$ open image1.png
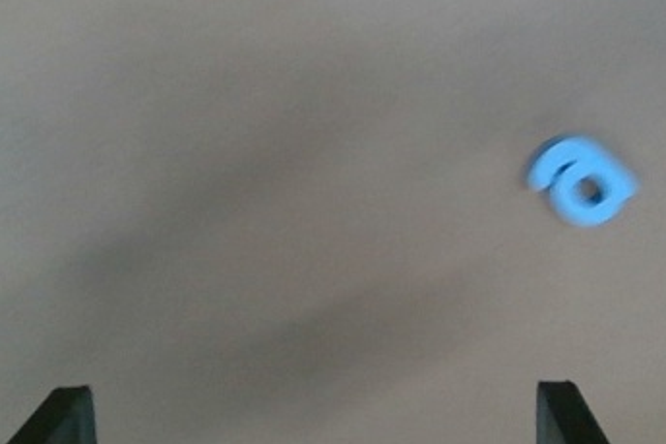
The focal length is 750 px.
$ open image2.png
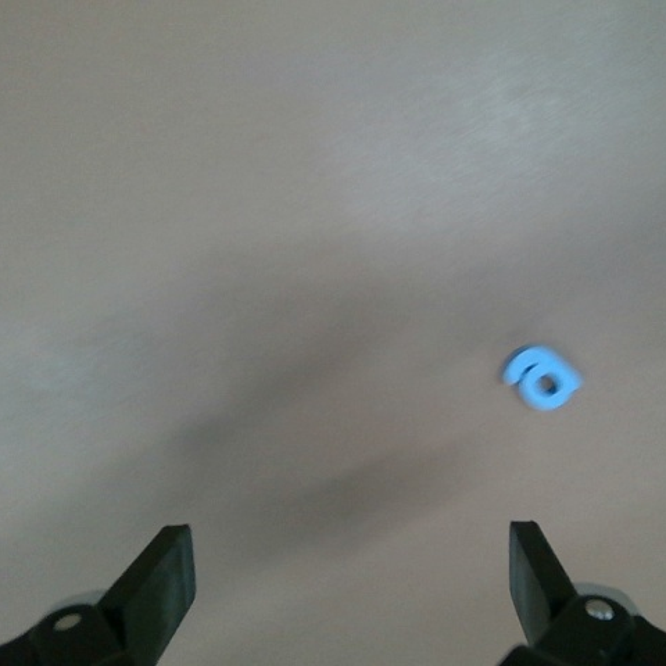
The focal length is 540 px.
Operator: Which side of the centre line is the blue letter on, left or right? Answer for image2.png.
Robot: Right
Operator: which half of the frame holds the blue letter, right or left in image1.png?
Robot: Right
